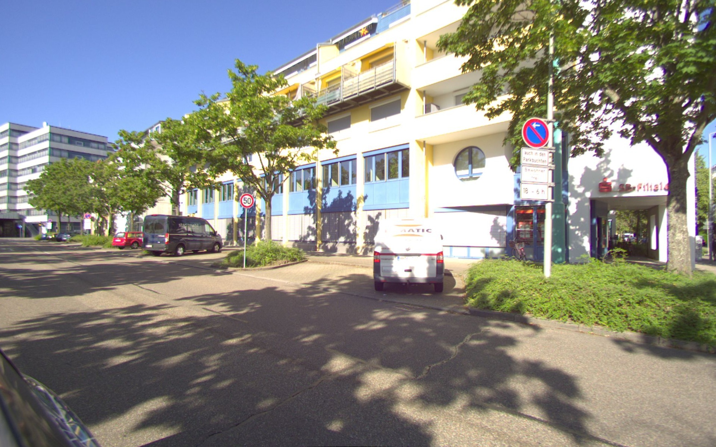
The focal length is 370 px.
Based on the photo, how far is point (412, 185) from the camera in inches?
789

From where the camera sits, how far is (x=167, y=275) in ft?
44.3

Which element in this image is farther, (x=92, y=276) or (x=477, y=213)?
(x=477, y=213)

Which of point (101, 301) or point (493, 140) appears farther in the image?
point (493, 140)

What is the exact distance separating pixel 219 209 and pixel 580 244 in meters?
30.8

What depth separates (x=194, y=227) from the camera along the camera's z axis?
23775 mm

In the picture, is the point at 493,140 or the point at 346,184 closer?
the point at 493,140

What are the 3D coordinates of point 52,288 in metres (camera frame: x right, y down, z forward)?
(-7.99, 1.71, 9.89)

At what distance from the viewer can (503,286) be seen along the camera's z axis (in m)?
7.53

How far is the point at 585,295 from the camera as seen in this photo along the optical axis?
249 inches

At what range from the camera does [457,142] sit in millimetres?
20197

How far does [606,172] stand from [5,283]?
2255cm

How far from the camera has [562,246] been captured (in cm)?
1523

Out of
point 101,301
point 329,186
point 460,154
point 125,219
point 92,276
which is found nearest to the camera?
point 101,301

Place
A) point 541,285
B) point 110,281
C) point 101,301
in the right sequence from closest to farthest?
point 541,285, point 101,301, point 110,281

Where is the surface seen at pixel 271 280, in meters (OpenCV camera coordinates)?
(-2.64, 1.84, 12.17)

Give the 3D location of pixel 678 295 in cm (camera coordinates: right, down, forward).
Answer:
(490, 107, 559)

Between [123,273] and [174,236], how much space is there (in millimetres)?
8614

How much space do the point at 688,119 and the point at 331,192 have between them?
1961cm

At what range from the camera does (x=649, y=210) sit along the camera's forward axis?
24969 mm

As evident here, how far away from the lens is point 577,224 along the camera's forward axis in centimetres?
1746

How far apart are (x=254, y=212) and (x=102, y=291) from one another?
2287cm

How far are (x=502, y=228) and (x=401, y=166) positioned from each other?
627 centimetres
